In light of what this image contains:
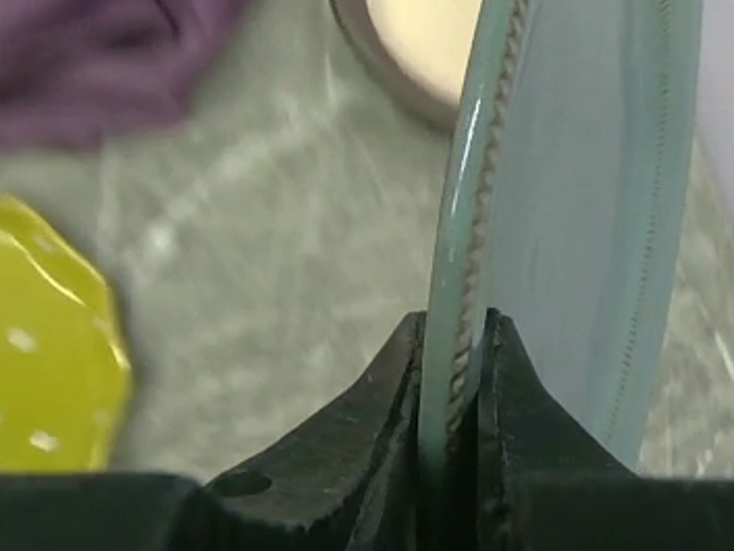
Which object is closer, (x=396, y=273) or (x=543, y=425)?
(x=543, y=425)

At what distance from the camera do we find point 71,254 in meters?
0.421

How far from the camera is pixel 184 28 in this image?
444mm

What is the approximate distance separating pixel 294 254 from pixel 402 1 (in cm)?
18.4

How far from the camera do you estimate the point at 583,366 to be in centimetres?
22.0

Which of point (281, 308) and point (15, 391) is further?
point (281, 308)

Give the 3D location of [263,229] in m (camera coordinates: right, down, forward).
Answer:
(-0.057, -0.026, 0.471)

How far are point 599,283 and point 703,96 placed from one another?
43.5cm

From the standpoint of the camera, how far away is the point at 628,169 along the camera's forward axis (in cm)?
21.5

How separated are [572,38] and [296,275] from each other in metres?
0.307

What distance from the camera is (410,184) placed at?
50.1 cm

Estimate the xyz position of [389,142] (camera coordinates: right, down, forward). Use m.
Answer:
(0.015, -0.082, 0.505)

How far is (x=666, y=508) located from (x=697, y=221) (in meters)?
0.560

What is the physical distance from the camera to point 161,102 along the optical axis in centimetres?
45.4

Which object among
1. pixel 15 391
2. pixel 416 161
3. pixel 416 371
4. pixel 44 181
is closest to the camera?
pixel 416 371

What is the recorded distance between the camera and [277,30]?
20.05 inches

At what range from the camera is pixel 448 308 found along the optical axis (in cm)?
10.2
